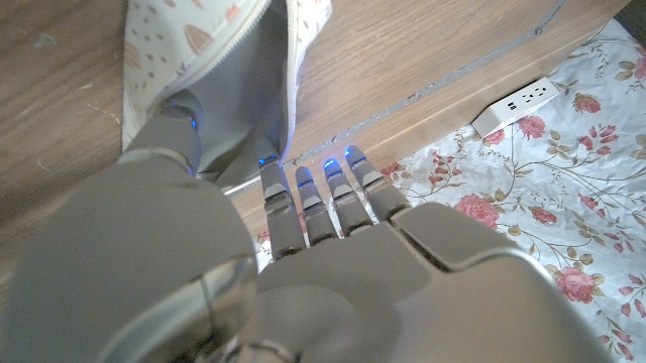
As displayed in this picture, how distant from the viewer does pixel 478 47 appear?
0.260 m

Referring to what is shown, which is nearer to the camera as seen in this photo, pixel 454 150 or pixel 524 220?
pixel 524 220

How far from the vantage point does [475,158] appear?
1.685 feet

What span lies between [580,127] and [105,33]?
755 millimetres

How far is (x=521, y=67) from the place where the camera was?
0.373 metres

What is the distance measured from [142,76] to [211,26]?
4.2 cm

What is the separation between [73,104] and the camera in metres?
0.121

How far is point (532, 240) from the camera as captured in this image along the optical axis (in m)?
0.423

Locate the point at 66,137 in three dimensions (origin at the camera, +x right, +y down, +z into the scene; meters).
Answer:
(-0.150, -0.027, 0.135)

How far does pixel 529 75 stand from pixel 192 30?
578mm

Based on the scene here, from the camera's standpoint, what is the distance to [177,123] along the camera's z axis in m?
0.087

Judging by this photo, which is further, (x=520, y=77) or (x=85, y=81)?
(x=520, y=77)

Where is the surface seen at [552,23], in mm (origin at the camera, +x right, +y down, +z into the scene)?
(300, -192, 290)

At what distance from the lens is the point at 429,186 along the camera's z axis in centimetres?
49.7

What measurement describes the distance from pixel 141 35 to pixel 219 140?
0.264 ft

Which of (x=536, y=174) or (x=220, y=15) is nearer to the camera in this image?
(x=220, y=15)

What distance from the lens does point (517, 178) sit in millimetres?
481

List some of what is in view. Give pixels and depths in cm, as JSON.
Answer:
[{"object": "pen bag", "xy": [192, 45], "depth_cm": 9.0}]
